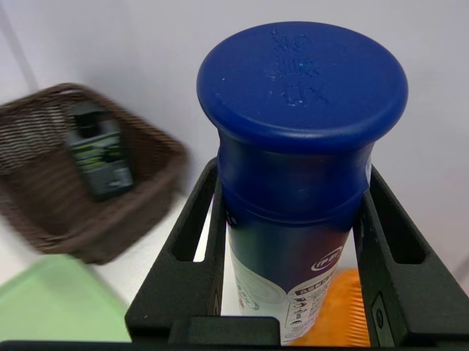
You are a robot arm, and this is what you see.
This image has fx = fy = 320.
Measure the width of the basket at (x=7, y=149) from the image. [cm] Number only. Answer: 20.0
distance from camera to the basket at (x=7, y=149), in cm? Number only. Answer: 47.5
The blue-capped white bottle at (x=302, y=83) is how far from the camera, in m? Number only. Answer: 0.074
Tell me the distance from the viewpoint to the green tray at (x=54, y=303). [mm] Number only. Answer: 357
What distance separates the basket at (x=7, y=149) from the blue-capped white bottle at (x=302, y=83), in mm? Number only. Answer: 561
